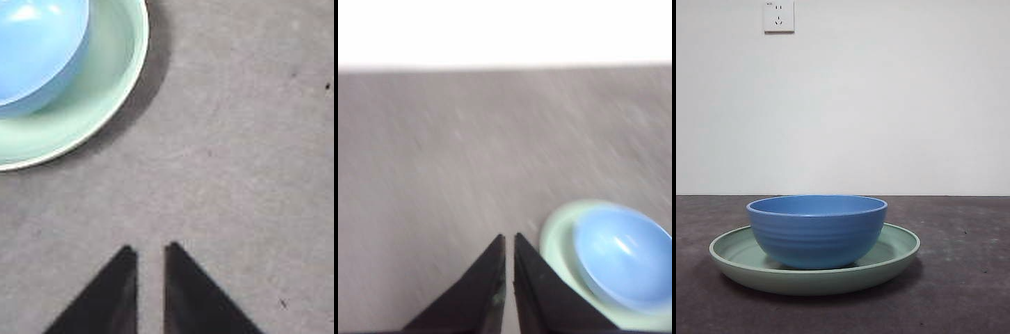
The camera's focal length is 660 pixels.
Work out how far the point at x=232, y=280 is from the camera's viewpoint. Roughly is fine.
I'd say 411 mm.
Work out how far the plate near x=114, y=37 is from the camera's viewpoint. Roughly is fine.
I'd say 486 mm.
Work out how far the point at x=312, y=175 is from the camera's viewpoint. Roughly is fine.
I'd say 429 mm.
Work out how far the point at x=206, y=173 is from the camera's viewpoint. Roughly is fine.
I'd say 439 mm.
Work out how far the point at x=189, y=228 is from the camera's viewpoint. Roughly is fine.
I'd say 427 mm.
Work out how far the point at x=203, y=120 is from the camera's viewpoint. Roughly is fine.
I'd say 455 mm.
